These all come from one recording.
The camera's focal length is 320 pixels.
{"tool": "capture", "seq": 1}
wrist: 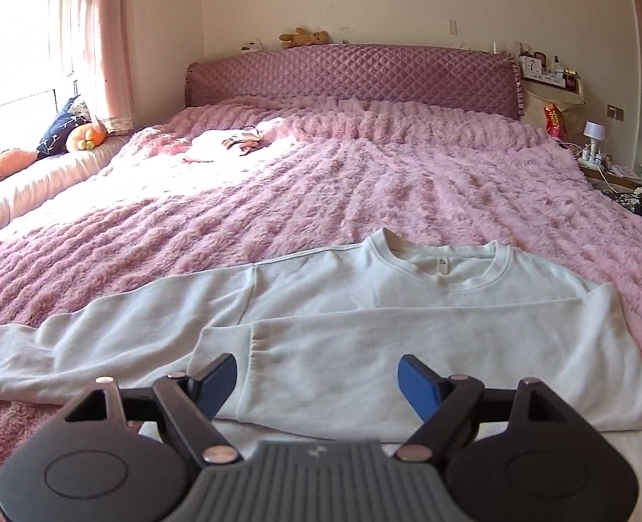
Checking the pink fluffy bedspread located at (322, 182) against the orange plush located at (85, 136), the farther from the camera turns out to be the orange plush.
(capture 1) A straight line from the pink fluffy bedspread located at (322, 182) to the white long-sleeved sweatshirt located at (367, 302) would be 508 millimeters long.
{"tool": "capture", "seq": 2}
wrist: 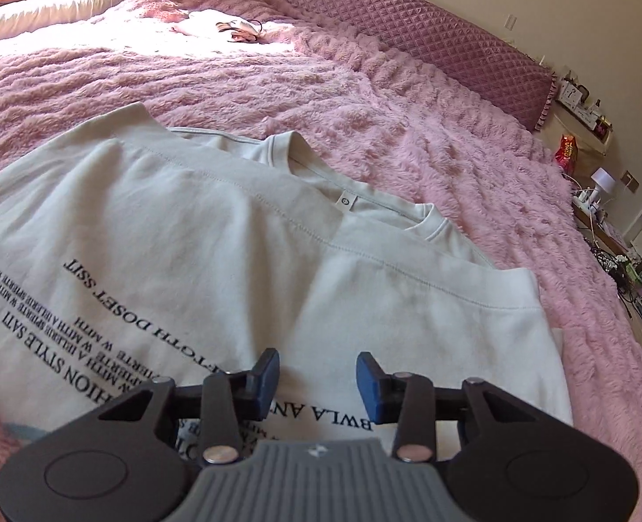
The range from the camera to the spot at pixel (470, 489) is 47 millimeters.
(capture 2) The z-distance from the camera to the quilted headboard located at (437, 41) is 1363 millimeters.
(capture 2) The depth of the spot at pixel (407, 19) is 1358 millimeters.
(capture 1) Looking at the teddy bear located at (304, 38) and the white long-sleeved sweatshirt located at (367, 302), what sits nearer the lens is the white long-sleeved sweatshirt.
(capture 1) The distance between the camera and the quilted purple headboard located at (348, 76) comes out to 1692 millimeters.
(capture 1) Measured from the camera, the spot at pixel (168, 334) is 306 millimeters away.
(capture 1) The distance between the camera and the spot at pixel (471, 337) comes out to 285 millimeters.
